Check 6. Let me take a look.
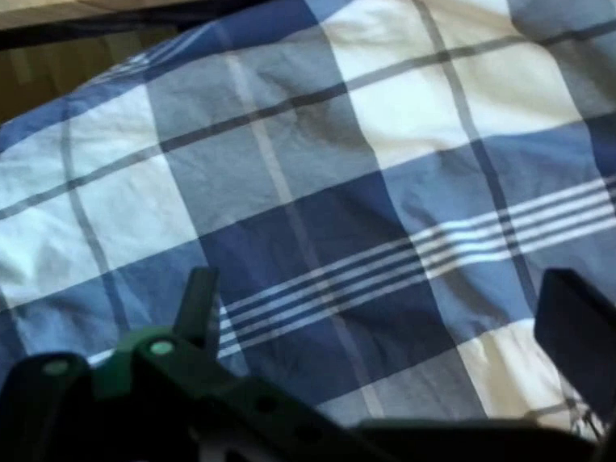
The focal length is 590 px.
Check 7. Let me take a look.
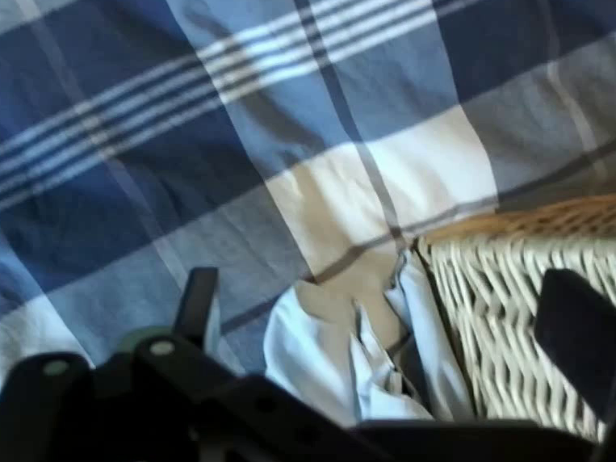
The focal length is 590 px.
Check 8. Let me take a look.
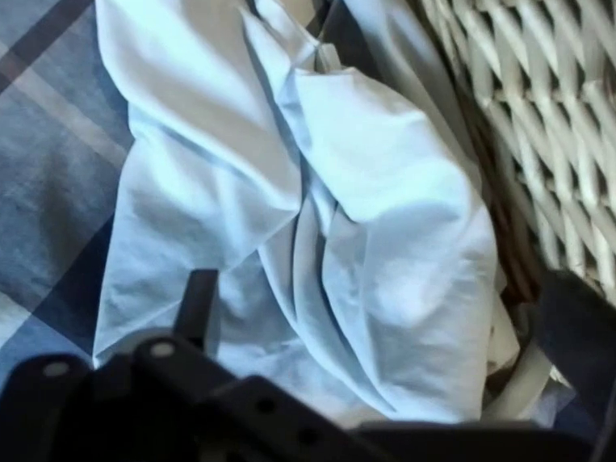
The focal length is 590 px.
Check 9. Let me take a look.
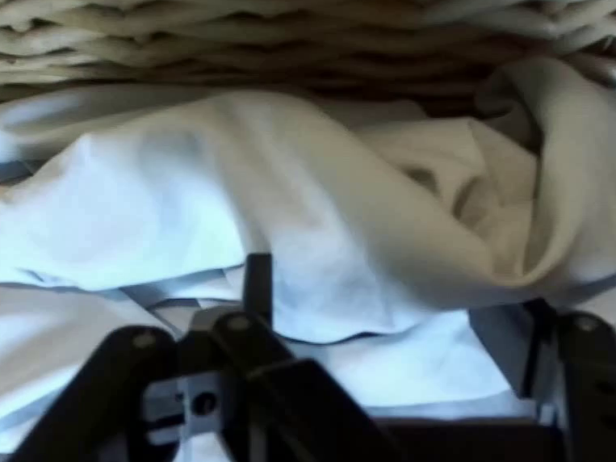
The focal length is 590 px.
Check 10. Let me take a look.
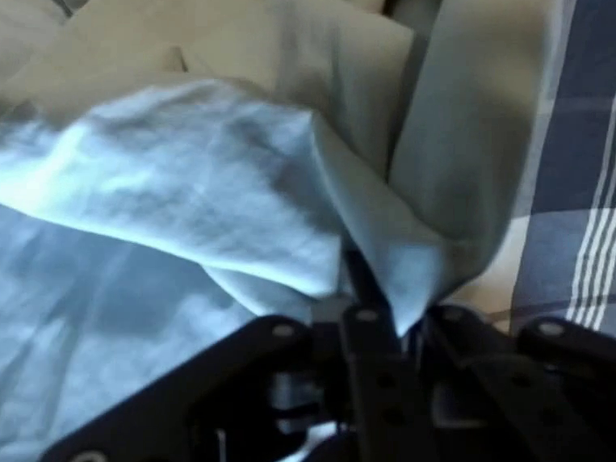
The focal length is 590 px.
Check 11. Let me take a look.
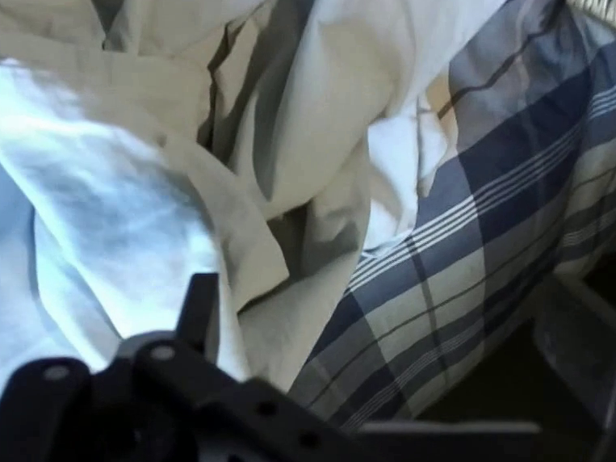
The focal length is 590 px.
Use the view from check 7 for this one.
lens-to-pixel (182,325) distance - 0.13 metres
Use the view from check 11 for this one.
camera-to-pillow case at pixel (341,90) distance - 0.32 metres
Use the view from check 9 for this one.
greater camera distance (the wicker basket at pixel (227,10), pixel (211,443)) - Pixel (211,443)
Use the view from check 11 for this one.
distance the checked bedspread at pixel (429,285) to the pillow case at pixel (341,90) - 0.41 metres
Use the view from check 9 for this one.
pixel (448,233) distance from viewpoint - 0.16 metres
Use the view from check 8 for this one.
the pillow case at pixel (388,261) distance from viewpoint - 0.26 metres
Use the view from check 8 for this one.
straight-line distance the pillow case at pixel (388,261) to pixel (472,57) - 0.09 metres
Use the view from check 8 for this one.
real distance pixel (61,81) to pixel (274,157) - 0.10 metres
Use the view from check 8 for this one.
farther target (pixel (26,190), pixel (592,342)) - Pixel (26,190)
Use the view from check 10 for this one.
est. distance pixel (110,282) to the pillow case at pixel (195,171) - 0.07 metres
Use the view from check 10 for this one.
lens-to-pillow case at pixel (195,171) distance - 0.18 metres
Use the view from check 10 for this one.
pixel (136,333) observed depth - 0.23 metres
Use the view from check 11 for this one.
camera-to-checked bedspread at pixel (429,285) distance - 0.68 metres
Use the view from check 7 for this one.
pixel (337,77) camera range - 0.40 metres
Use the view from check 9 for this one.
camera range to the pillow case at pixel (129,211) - 0.18 metres
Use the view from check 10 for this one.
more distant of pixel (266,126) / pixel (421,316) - Pixel (266,126)
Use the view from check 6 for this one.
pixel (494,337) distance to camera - 0.48 metres
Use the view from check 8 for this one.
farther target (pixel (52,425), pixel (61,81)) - Pixel (61,81)
